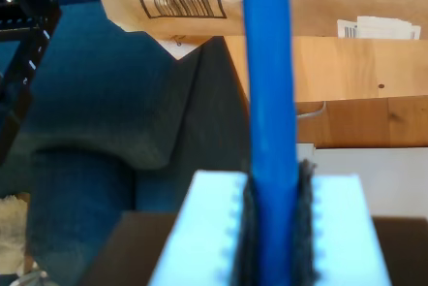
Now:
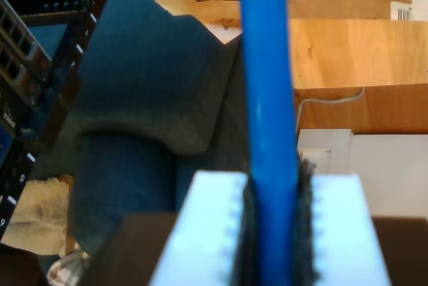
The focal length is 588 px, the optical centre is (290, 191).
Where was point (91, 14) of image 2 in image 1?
[44, 30]
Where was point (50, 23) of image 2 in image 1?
[3, 40]
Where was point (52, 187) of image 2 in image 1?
[10, 205]
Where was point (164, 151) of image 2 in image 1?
[123, 167]
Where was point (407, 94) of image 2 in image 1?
[366, 109]
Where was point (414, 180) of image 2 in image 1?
[376, 193]
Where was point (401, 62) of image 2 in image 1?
[352, 78]
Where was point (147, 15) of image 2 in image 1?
[105, 31]
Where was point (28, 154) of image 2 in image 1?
out of view
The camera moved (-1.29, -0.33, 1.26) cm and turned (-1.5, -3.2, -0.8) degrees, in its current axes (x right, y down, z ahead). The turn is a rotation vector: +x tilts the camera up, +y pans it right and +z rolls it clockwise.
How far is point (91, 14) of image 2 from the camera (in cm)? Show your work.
Same point in image 1: (44, 30)
Lens distortion: small
Without the rotation = (44, 30) rotated by (1.5, 3.2, 0.8) degrees = (82, 14)
Parallax in x = 82 − 91 = -9 px, too small to triangulate
Estimated depth ≈ 61.1 cm
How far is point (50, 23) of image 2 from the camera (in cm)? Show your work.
Same point in image 1: (3, 40)
Lens distortion: small
Without the rotation = (3, 40) rotated by (1.5, 3.2, 0.8) degrees = (43, 24)
Parallax in x = 43 − 50 = -7 px, too small to triangulate
Estimated depth ≈ 60.0 cm
